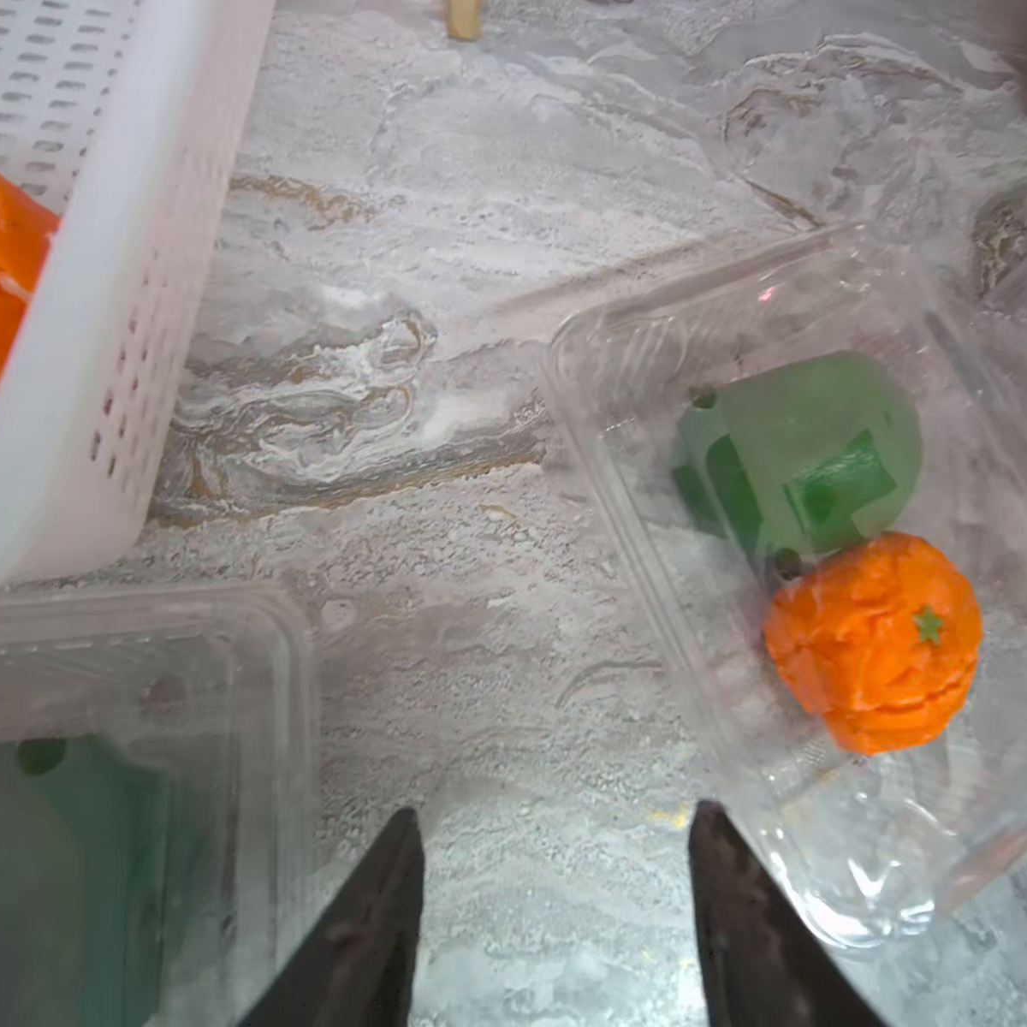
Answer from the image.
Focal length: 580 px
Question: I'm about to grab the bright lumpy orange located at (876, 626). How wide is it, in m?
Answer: About 0.061 metres

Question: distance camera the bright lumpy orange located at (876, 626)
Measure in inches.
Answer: About 6.5 inches

